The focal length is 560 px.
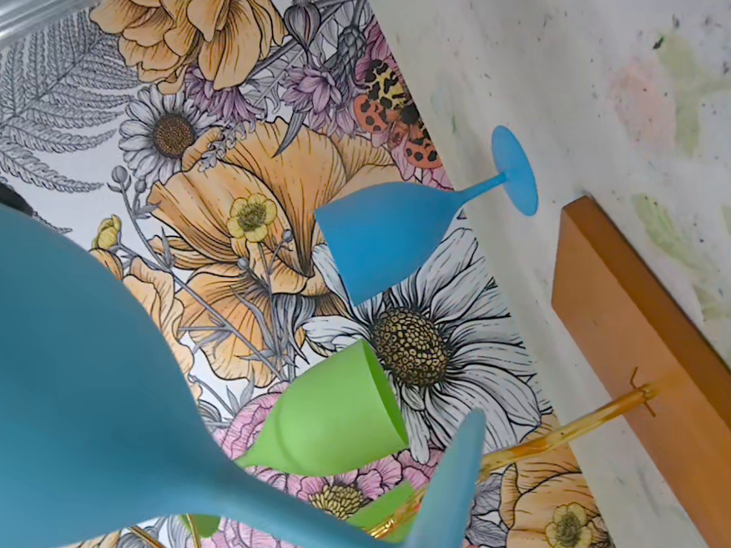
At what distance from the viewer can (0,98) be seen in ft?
2.493

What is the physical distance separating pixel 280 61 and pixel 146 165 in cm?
21.4

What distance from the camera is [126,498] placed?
0.125 meters

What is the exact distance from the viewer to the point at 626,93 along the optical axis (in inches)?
11.07

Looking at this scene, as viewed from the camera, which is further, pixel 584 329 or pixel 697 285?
pixel 584 329

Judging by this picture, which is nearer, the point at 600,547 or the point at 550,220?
the point at 550,220

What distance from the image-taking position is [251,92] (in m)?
0.750

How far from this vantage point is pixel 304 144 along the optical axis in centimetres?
73.9

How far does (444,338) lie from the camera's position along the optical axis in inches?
27.73

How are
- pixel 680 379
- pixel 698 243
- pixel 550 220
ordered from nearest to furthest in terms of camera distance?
pixel 698 243
pixel 680 379
pixel 550 220

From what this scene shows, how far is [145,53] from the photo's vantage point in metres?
0.761

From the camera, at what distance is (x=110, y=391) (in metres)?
0.125

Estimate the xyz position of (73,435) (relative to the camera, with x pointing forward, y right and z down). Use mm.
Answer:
(119, -61, 32)

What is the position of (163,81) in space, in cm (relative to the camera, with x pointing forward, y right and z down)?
(75.6, -25.9, -23.1)

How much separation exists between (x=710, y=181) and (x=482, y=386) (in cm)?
48.2

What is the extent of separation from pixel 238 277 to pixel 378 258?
0.337 m

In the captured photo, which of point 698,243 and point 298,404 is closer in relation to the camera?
point 698,243

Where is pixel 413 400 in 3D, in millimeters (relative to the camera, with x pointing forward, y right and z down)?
(697, 61, 150)

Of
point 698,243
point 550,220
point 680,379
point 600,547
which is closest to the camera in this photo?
point 698,243

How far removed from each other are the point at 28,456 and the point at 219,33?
0.732m

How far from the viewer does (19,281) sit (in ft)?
0.406

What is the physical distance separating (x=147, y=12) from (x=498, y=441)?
0.687 m

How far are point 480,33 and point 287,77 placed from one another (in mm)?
377
